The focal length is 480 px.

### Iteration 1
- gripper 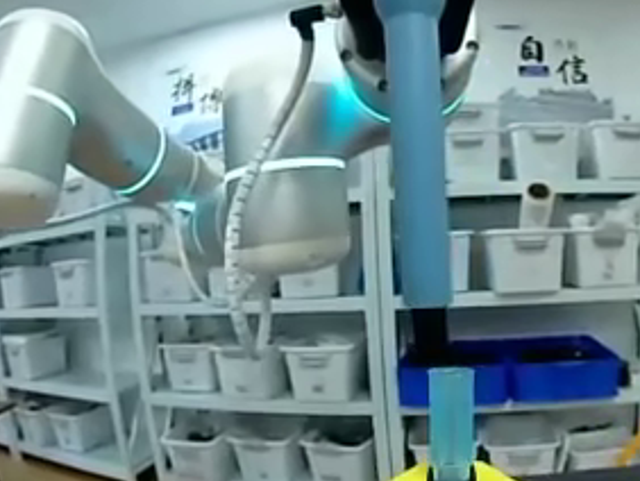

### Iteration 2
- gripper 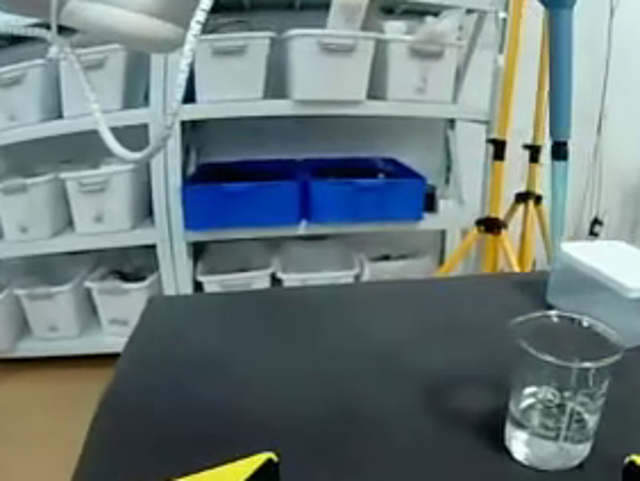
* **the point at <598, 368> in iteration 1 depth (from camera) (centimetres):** 147
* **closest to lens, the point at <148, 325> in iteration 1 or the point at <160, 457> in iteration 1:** point at <160, 457> in iteration 1
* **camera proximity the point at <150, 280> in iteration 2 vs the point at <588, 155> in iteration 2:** point at <150, 280> in iteration 2
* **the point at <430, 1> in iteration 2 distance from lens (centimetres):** 150
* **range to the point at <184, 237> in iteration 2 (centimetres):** 165
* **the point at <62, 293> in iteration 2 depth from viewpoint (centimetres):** 169
